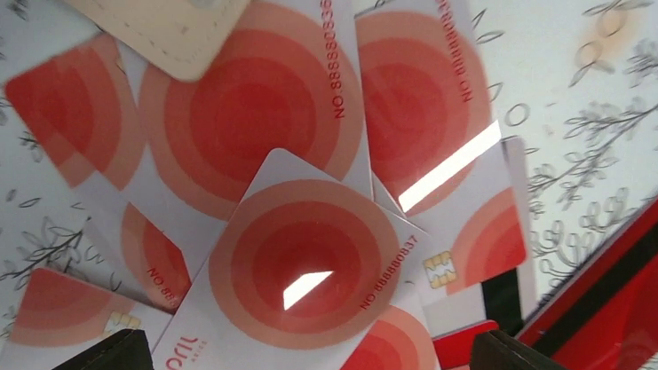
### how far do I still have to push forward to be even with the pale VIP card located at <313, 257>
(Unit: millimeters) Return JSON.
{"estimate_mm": 22}

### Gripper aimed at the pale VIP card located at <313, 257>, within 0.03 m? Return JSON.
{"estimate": true}

